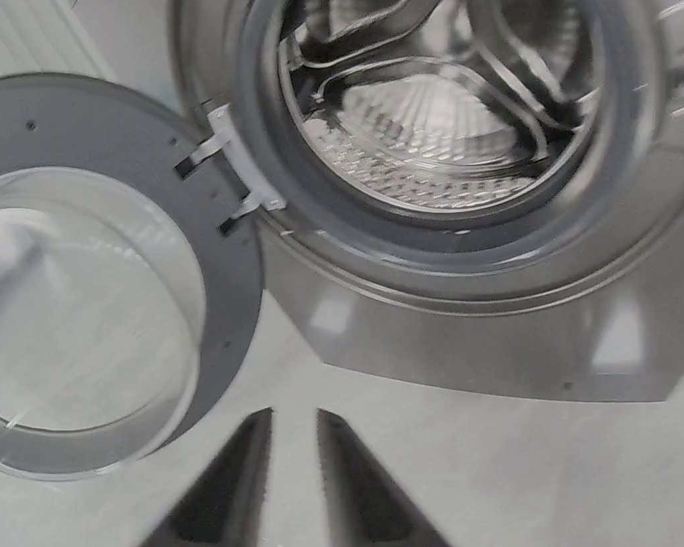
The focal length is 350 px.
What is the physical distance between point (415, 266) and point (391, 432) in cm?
33.9

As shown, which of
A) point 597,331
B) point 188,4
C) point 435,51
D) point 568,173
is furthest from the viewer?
point 435,51

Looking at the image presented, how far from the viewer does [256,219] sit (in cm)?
39.3

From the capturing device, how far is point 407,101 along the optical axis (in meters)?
0.514

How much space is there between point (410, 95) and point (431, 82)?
40mm

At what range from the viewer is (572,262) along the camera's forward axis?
0.298 meters

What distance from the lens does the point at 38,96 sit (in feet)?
0.634

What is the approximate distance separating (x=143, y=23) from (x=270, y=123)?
161 millimetres

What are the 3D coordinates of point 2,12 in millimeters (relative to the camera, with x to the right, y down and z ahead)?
(-1231, -946, 667)

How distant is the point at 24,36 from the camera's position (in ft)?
2.420

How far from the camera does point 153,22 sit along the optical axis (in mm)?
236

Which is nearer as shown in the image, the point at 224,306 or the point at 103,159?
the point at 103,159

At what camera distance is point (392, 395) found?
2.029ft

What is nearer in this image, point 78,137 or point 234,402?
point 78,137

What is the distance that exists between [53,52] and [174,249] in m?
1.170

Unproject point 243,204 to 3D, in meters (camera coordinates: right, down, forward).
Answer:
(-0.104, -0.073, 0.355)

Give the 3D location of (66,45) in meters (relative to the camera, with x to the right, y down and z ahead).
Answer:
(-0.883, -0.734, 0.750)

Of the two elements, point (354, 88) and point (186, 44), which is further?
point (354, 88)

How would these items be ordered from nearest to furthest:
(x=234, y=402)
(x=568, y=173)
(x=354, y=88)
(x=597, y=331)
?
(x=568, y=173) → (x=597, y=331) → (x=354, y=88) → (x=234, y=402)

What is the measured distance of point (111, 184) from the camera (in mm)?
260

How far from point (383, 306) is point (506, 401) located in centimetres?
28.2

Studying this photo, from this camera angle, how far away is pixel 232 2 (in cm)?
21.3

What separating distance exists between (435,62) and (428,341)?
40.1cm
